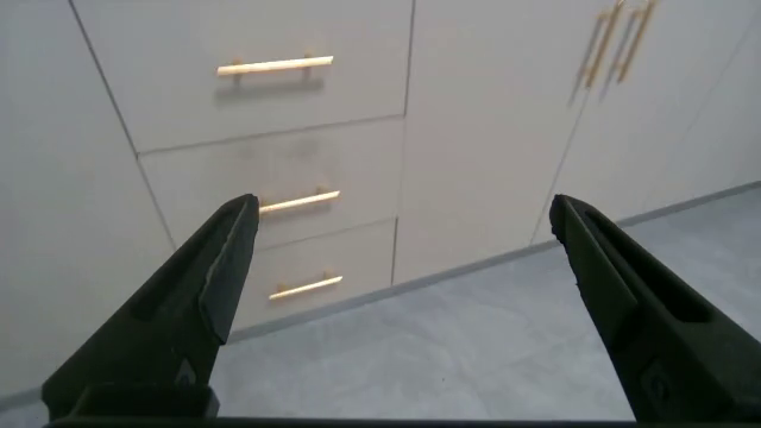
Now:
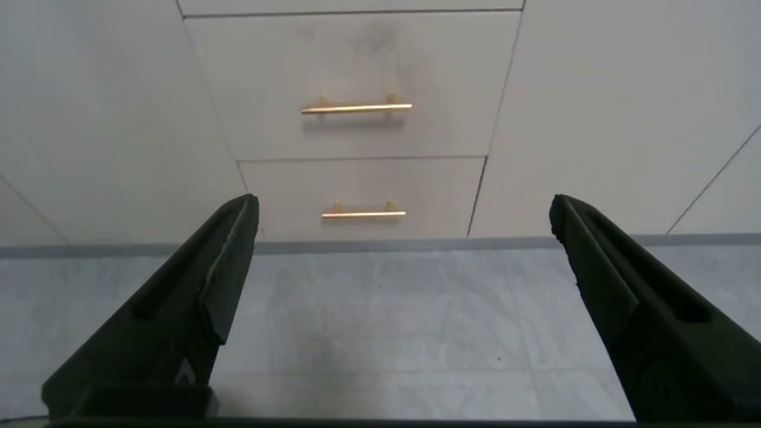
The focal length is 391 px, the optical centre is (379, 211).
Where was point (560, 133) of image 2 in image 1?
[445, 190]
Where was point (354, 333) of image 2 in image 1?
[317, 398]
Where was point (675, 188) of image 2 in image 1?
[526, 212]
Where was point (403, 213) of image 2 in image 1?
[340, 277]
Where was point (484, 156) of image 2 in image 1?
[395, 218]
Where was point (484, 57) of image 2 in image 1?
[384, 148]
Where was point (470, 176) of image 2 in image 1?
[386, 235]
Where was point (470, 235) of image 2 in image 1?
[394, 283]
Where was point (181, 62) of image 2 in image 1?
[133, 190]
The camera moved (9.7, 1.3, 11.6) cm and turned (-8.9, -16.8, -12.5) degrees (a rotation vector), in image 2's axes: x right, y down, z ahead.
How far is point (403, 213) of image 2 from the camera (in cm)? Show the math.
Match in image 1: (340, 277)
Lens distortion: small
With the camera's turn undone = (340, 277) rotated by (8.9, 16.8, 12.5) degrees = (448, 219)
Parallax in x = 448 - 403 = 45 px
Pixels from centre = 448 - 379 = 69 px
Depth = (focal length × move right - pixels from centre × move ahead) / parallax = (391 × 9.7 - 69 × 11.6) / 45 = (3792.7 - 800.4) / 45 = 2992.3 / 45 = 66.5 cm
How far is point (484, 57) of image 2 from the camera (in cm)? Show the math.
Match in image 1: (384, 148)
Lens distortion: small
With the camera's turn undone = (384, 148) rotated by (8.9, 16.8, 12.5) degrees = (527, 94)
Parallax in x = 527 - 484 = 43 px
Pixels from centre = 527 - 379 = 148 px
Depth = (focal length × move right - pixels from centre × move ahead) / parallax = (391 × 9.7 - 148 × 11.6) / 43 = (3792.7 - 1716.8) / 43 = 2075.9 / 43 = 48.3 cm
